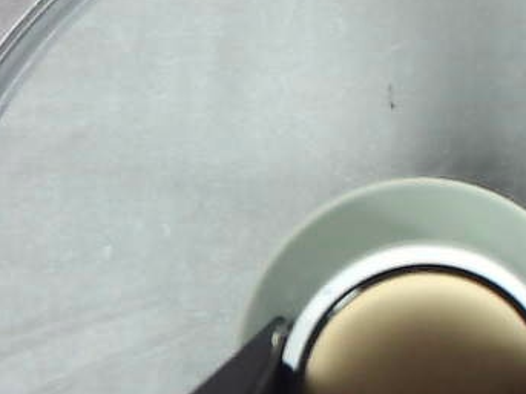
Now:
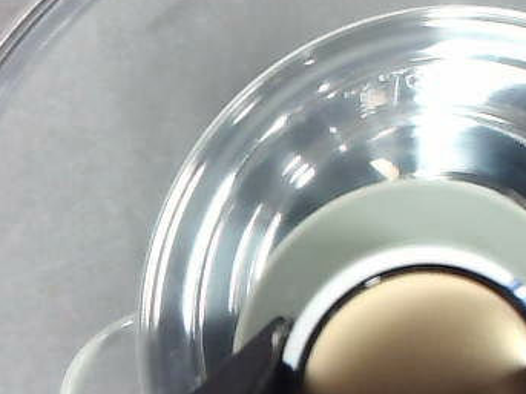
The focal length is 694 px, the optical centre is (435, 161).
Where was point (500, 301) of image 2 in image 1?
moved
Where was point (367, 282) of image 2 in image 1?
moved
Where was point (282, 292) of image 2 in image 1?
moved
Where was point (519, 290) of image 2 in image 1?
moved
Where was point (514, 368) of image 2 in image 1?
moved
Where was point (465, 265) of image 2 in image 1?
moved
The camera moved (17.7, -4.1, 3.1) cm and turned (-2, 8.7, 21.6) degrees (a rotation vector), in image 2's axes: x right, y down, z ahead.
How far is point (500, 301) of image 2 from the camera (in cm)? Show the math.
Match in image 1: it moved, so can't triangulate
Depth ≈ 10.5 cm
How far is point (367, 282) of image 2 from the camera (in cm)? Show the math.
Match in image 1: it moved, so can't triangulate
Depth ≈ 10.4 cm
